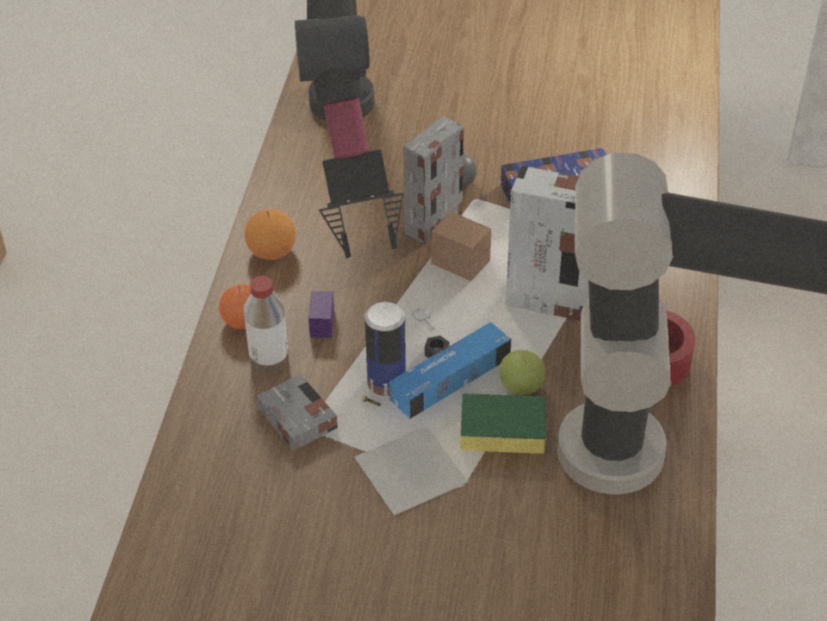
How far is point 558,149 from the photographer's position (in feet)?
7.848

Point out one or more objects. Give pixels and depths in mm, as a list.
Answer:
- can (384, 346): 1936 mm
- sponge (503, 423): 1927 mm

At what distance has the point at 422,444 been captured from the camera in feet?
6.381

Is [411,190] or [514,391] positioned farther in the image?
[411,190]

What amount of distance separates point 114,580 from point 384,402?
0.434 m

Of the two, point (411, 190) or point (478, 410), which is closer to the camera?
point (478, 410)

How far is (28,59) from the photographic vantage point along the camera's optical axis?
4131mm

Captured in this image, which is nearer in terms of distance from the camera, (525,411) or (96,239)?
(525,411)

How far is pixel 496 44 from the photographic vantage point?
2606 millimetres

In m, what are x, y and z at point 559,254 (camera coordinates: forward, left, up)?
(2.035, -0.201, 0.078)

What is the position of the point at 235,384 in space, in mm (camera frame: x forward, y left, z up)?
(2028, 244, -101)

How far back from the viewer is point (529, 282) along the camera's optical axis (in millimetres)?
2089

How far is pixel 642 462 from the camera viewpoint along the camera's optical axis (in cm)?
187.9

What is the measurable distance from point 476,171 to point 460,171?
0.090 m

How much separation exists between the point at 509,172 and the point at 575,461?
57.5 centimetres

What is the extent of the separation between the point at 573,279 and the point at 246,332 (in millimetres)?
457

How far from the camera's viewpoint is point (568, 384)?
2024mm

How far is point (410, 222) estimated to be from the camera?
7.293ft
